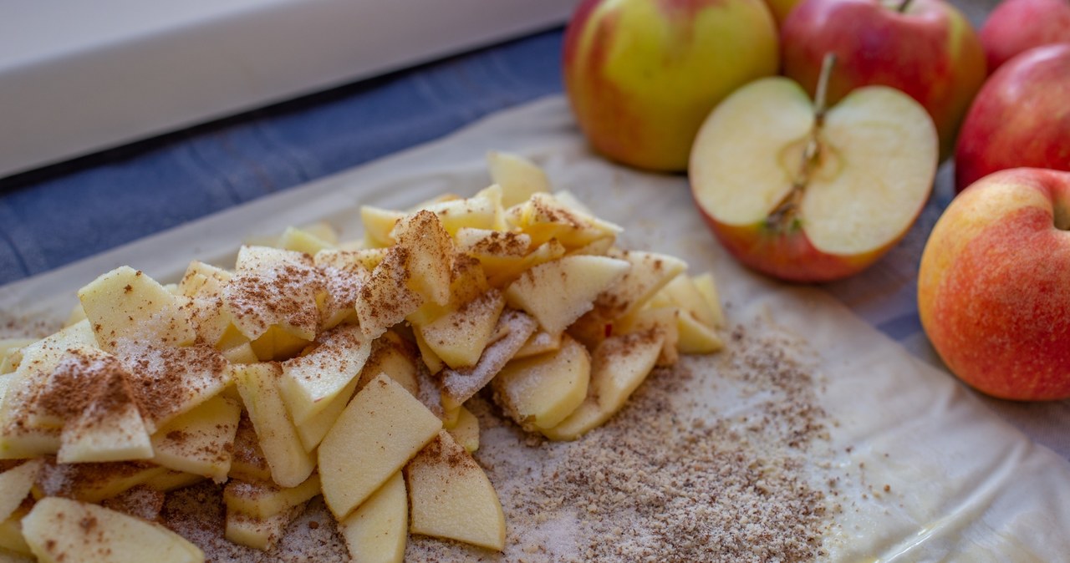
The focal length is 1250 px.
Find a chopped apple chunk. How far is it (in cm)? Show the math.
Position in the image: (371, 443)
Edge pixels: (327, 504), (410, 394)
Size in the image = sqrt((410 - 327)**2 + (504 - 394)**2) = 138 px
True size ~ 3.4 cm
Depth = focal length * true size / size in the image = 1250 * 3.4 / 138 = 30.8 cm
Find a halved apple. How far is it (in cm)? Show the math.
Position in the image: (813, 177)
Edge pixels: (691, 186), (935, 167)
Size in the image = sqrt((935 - 691)**2 + (186 - 167)**2) = 245 px
True size ~ 7.6 cm
Depth = focal length * true size / size in the image = 1250 * 7.6 / 245 = 38.8 cm
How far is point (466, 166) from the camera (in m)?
0.431
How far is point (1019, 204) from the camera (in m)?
0.339
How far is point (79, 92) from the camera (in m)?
0.415
